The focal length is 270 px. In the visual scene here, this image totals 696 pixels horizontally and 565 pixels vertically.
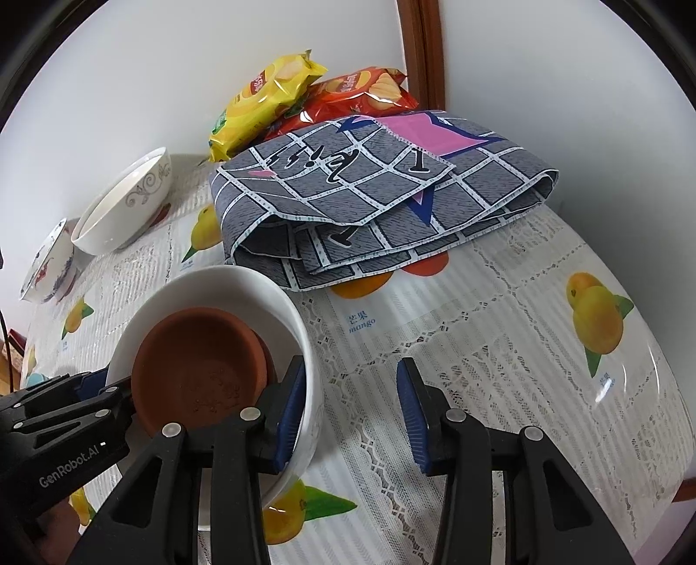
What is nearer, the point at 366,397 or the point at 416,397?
the point at 416,397

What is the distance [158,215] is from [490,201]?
39.2cm

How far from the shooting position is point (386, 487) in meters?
0.107

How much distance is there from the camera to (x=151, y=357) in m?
0.102

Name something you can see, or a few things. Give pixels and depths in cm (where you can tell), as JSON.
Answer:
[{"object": "blue-and-red painted bowl", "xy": [48, 270]}, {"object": "white bowl", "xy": [218, 283], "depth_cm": 12.7}, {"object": "brown clay dish", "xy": [200, 361], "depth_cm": 11.8}, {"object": "table", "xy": [500, 348], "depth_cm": 13.7}, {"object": "folded grey checked cloth", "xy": [383, 200], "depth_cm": 17.4}]

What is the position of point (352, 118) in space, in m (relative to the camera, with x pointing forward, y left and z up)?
(0.219, 0.001, 0.172)

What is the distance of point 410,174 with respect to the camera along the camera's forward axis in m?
0.187

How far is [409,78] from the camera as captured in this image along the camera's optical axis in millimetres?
379

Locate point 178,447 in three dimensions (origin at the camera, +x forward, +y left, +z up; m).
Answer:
(0.055, 0.050, -0.043)

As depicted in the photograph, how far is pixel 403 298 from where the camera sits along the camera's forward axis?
16.4 cm

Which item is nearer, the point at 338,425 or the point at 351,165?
the point at 338,425

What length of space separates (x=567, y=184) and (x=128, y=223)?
22.14 inches

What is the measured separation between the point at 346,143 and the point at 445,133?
93mm

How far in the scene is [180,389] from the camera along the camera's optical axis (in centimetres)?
10.8

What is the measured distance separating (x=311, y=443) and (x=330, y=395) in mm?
54

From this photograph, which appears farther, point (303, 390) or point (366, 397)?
point (366, 397)

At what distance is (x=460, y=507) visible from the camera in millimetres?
39

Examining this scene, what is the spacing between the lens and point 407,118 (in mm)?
221
